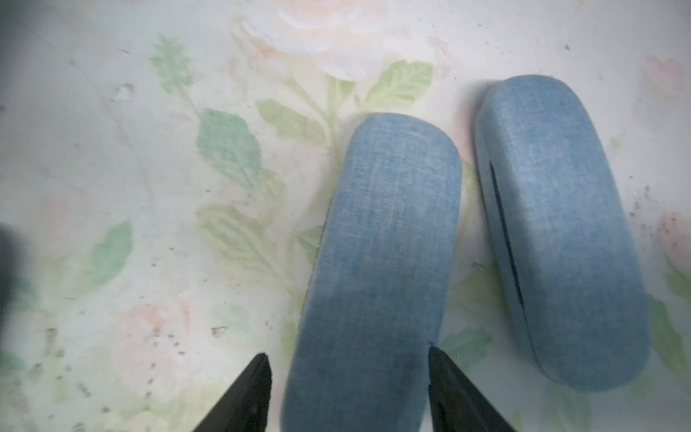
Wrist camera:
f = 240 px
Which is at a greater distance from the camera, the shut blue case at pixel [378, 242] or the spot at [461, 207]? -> spot at [461, 207]
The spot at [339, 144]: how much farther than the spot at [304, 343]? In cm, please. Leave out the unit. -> 5.1
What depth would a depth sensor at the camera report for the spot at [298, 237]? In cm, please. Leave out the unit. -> 14.0
